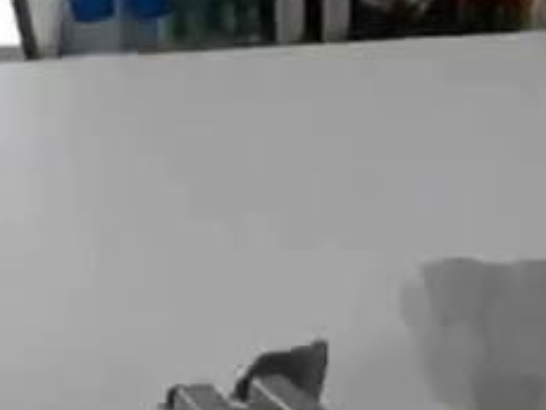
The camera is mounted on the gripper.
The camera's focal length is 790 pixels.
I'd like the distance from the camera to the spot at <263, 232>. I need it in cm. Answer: 35.1 centimetres.
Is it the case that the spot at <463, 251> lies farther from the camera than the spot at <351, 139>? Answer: No.
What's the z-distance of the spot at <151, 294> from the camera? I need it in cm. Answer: 32.6 centimetres.
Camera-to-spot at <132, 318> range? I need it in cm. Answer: 31.8 centimetres.
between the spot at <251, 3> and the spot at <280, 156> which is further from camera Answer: The spot at <251, 3>.
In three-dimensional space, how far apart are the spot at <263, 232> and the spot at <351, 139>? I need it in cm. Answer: 8.2 centimetres.
